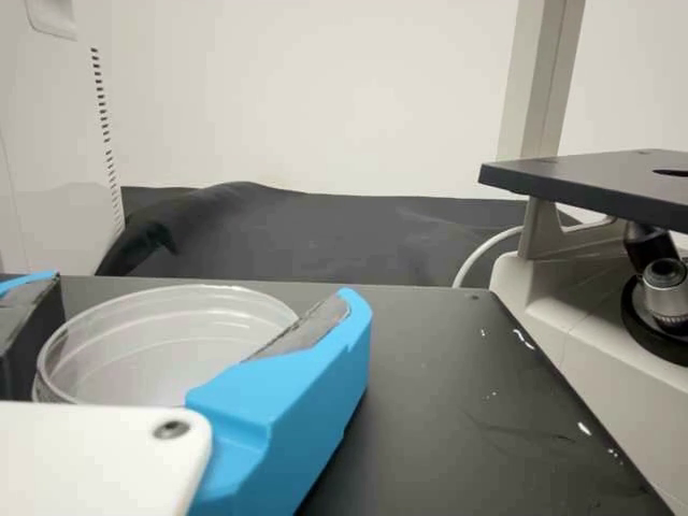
As far as I can tell, the surface at [385, 400] is 17.1 cm from the camera.
Between the surface at [5, 129] and the surface at [66, 31], the object deeper in the scene is the surface at [66, 31].
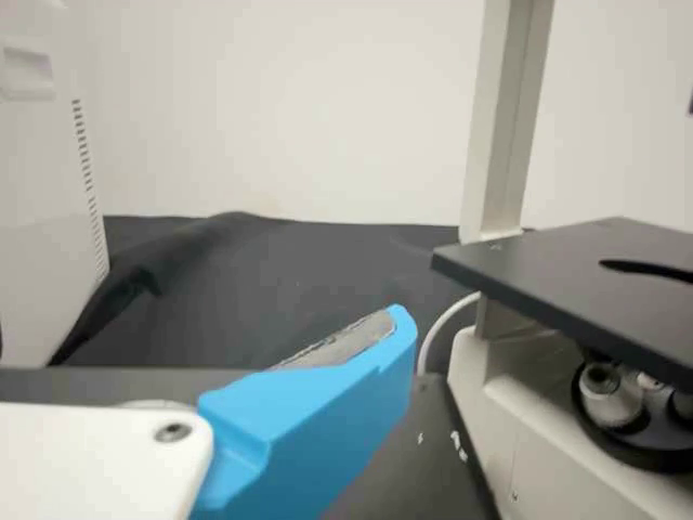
As far as I can tell, the surface at [607, 320] is 20.0 cm from the camera.
Between the surface at [556, 477] and the surface at [419, 450], the object deeper in the scene is the surface at [556, 477].
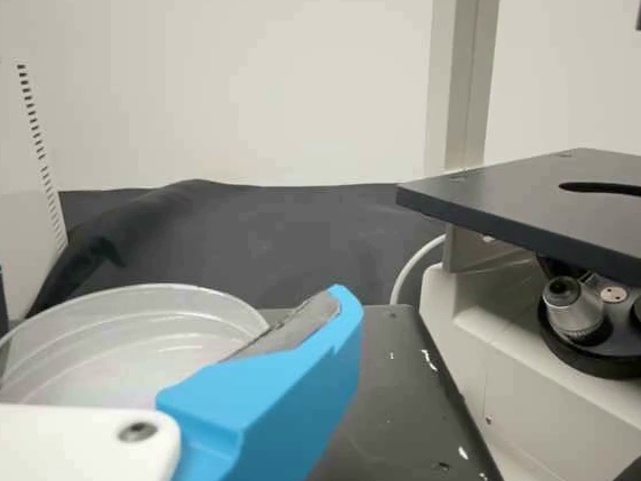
As far as I can tell, the surface at [79, 65] is 108.2 cm from the camera.
Between the surface at [602, 25] and the surface at [538, 314], the object deeper in the scene is the surface at [602, 25].
